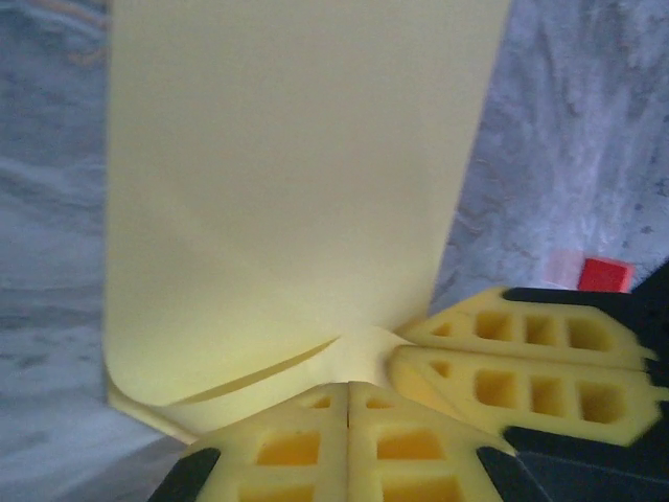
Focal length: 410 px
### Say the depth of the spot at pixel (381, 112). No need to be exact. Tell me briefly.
93 mm.

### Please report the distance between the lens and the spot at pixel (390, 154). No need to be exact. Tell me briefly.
Around 100 mm.

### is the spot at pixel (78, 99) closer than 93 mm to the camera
Yep.

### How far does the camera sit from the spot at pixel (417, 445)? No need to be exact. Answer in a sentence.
The camera is 71 mm from the spot at pixel (417, 445).

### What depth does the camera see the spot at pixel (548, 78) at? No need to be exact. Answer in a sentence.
I'd estimate 162 mm.

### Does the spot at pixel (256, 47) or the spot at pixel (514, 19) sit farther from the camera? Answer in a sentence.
The spot at pixel (514, 19) is more distant.

